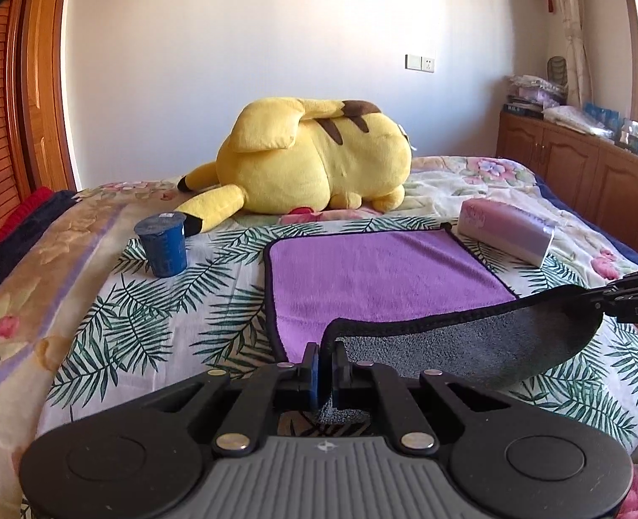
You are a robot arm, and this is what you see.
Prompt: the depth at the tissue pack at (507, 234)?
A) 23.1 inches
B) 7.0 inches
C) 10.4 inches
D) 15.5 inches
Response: D) 15.5 inches

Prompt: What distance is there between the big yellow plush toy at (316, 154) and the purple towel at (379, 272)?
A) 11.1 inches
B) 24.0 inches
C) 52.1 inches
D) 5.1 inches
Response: A) 11.1 inches

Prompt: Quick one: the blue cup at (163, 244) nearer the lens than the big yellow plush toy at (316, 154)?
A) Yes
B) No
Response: A) Yes

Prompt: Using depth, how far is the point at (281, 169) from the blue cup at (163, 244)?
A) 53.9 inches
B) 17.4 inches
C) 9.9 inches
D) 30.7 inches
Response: C) 9.9 inches

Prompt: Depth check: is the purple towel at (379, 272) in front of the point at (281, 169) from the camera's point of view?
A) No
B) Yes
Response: B) Yes

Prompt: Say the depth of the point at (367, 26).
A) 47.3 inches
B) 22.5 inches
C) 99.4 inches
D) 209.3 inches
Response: A) 47.3 inches

